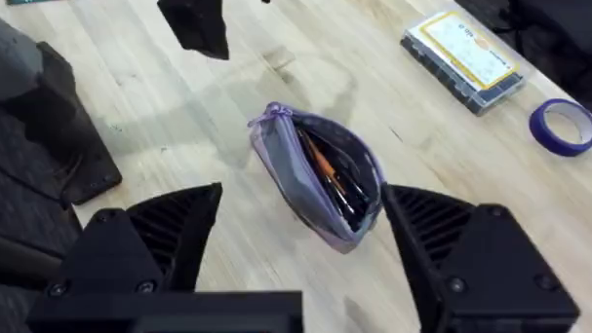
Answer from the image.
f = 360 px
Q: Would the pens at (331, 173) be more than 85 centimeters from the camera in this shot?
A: No
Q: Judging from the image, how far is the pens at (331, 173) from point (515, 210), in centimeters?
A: Roughly 28.1 centimeters
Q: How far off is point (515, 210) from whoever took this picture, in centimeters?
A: Roughly 52.2 centimeters
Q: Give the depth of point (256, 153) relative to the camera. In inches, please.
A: Roughly 21.1 inches
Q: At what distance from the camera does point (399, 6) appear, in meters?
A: Roughly 0.694 meters
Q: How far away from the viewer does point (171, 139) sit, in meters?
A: Roughly 0.536 meters
